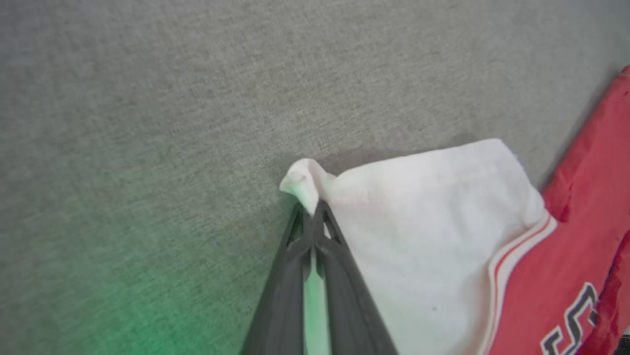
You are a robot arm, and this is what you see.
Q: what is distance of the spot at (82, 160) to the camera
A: 89 mm.
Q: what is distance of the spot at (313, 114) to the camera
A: 119 mm.
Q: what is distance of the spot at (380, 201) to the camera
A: 118 mm.
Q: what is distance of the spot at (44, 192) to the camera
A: 84 mm.
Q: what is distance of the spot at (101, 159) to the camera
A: 91 mm.
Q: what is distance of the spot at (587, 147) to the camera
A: 187 mm.
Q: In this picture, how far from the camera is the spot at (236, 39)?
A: 111 mm.
